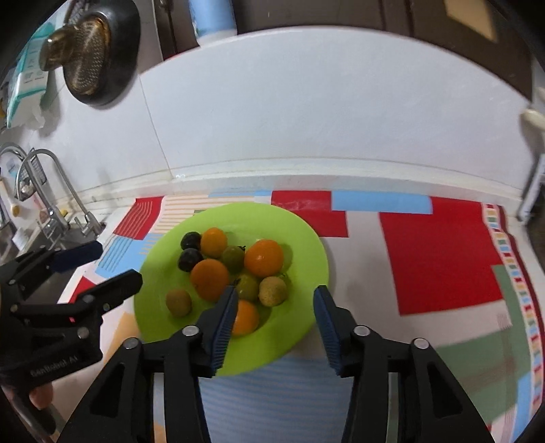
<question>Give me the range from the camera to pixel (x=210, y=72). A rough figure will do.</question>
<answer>approx. 203 mm</answer>
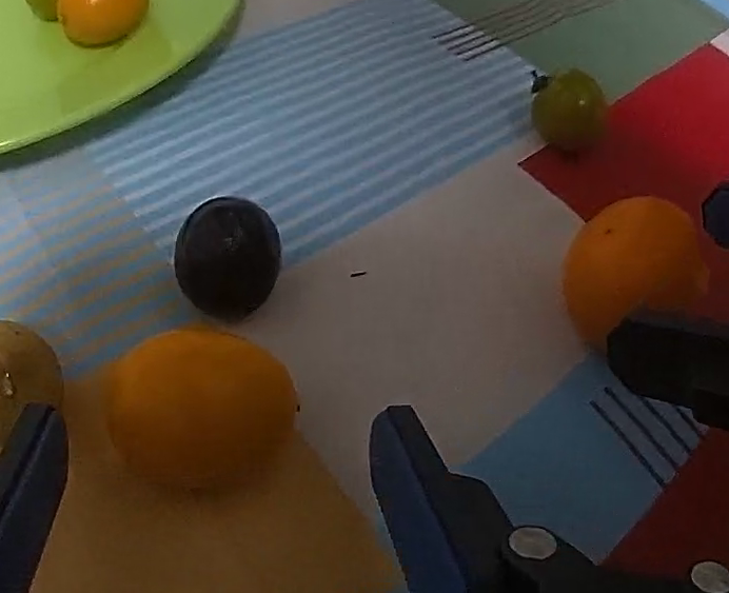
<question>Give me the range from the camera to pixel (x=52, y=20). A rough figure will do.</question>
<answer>approx. 211 mm</answer>
